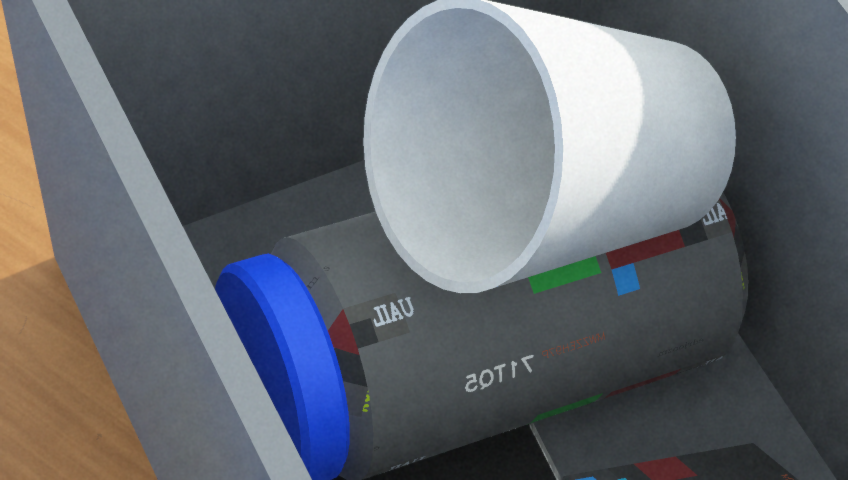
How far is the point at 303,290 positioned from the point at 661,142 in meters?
0.110

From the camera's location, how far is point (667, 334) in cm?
63.6

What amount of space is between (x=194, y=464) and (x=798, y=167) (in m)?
0.193

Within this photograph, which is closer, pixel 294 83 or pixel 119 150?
pixel 119 150

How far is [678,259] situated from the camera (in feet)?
2.073

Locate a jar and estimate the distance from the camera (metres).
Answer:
(469,359), 0.607 metres

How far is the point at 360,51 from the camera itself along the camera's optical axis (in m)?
0.692

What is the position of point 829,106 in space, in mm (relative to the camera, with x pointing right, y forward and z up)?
(111, 587, 37)

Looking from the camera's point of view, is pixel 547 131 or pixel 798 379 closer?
pixel 547 131

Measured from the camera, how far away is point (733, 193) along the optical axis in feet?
2.182

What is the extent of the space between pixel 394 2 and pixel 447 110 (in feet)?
0.288

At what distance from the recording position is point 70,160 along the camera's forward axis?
23.44 inches

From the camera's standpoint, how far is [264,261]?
61.3 cm

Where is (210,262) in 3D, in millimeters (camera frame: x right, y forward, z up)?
(-71, 712, -8)

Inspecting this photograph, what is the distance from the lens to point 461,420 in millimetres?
616

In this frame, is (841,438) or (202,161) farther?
(202,161)

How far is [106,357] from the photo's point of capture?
0.679 m

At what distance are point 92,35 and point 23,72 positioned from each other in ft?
0.076
